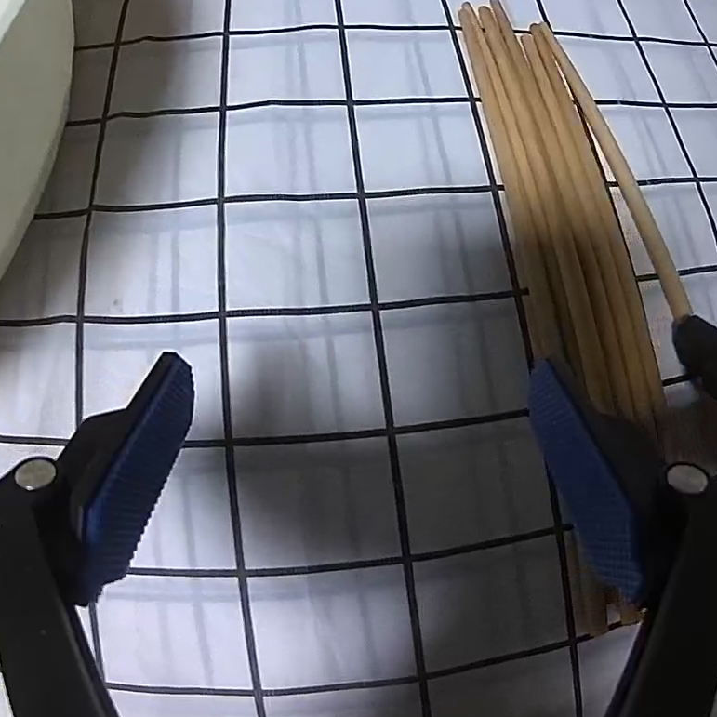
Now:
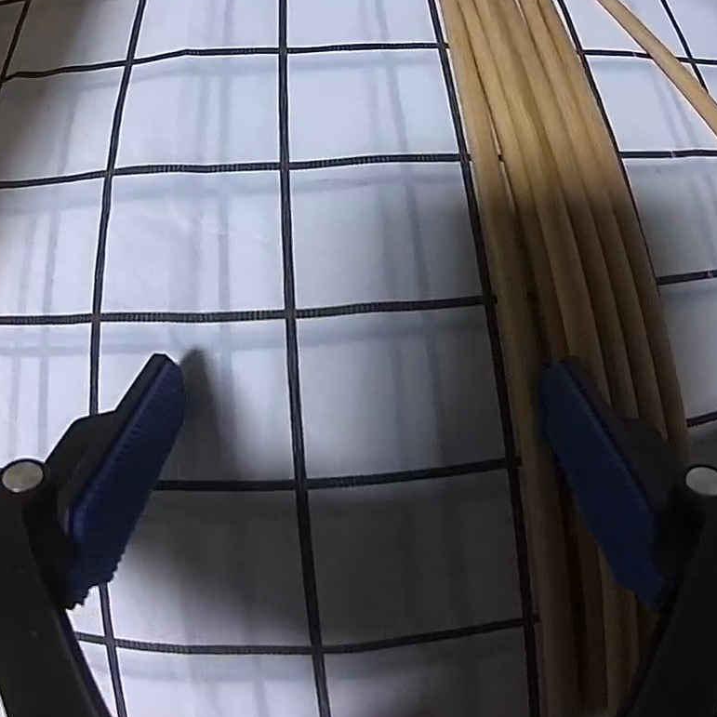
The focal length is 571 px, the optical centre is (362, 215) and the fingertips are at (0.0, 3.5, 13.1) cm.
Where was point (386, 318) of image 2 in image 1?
[445, 308]
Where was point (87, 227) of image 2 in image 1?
[206, 244]
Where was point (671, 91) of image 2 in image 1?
[648, 131]
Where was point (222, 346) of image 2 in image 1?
[325, 332]
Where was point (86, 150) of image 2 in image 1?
[196, 181]
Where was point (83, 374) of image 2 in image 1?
[214, 360]
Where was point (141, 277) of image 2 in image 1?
[256, 282]
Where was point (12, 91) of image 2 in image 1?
[118, 128]
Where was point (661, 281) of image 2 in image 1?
[642, 283]
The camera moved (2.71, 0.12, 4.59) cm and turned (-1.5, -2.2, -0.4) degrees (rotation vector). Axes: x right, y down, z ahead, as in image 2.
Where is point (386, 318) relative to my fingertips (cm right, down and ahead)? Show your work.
In image 1: (445, 308)
Lens distortion: small
Without the rotation = (445, 308) rotated by (1.5, 2.2, 0.4) degrees = (467, 294)
Disparity in x = 467 - 386 = 81 px
Pixels from centre = 467 - 362 = 105 px
Depth = (focal length × move right - pixels from centre × move ahead) / disparity = (571 × 2.71 - 105 × 4.59) / 81 = (1547.41 - 481.95) / 81 = 1065.46 / 81 = 13.2 cm
Right of the camera = (x - centre x) × depth / focal length = (386 - 362) × 13.2 / 571 = 0.6 cm
Down from the camera = (y - centre y) × depth / focal length = (318 - 215) × 13.2 / 571 = 2.4 cm
Offset = (right, down, depth) - fingertips = (0.6, 2.4, 13.2) - (0.0, 3.5, 13.1) = (0.6, -1.1, 0.1) cm
Between the fingers? maybe
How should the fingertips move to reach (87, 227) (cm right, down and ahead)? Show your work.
In image 1: (206, 244)
Lens distortion: too large to triangulate
Depth ≈ 13.3 cm
Right of the camera ≈ -7.0 cm
Down from the camera ≈ 0.3 cm
Offset = (right, down, depth) - fingertips = (-7.0, 0.3, 13.3) - (0.0, 3.5, 13.1) = (-7.0, -3.2, 0.2) cm
Between the fingers? no
